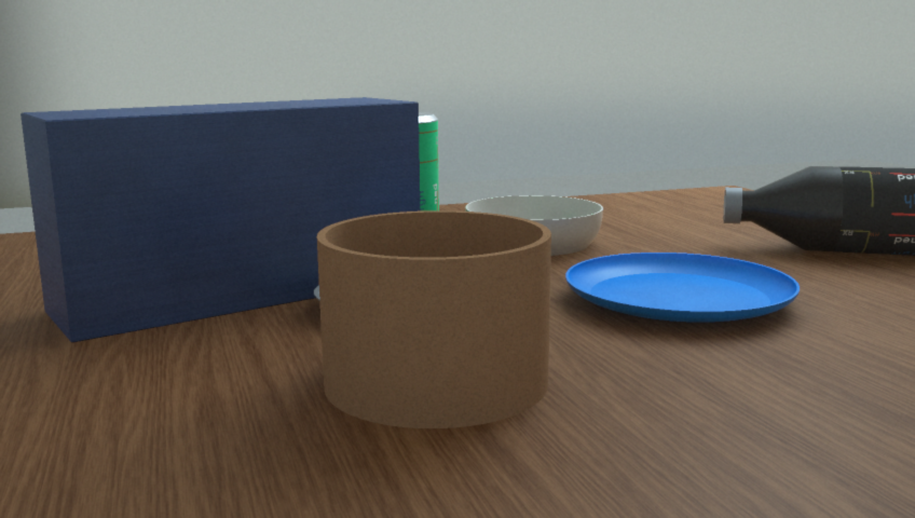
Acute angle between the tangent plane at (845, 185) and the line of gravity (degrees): 44
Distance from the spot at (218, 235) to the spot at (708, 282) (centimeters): 33.3
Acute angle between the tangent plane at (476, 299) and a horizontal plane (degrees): 90
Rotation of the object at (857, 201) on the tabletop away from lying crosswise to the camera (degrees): 14
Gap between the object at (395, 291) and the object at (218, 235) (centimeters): 11.7
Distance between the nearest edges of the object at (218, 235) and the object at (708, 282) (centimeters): 10.8
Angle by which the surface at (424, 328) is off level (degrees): 90
